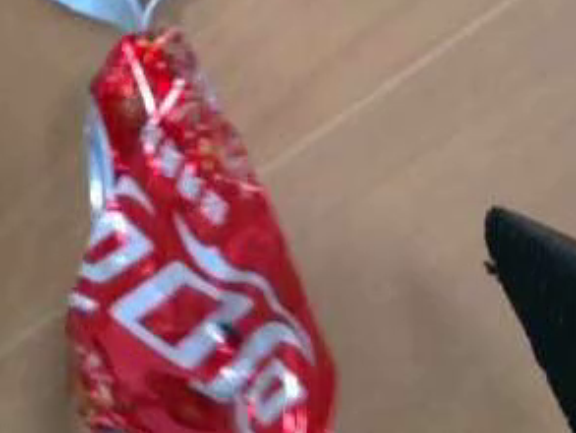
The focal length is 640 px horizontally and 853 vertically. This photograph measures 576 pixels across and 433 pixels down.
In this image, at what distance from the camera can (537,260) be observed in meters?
0.117

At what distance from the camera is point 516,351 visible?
218 mm

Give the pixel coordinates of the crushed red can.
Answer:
[193, 367]

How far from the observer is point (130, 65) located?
19.9 cm

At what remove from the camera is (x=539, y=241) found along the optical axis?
0.117 m

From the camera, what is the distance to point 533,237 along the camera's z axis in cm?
11.8

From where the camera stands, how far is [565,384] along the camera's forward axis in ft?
0.368

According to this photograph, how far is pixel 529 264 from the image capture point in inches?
4.70

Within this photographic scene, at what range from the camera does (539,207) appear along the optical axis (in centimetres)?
23.8
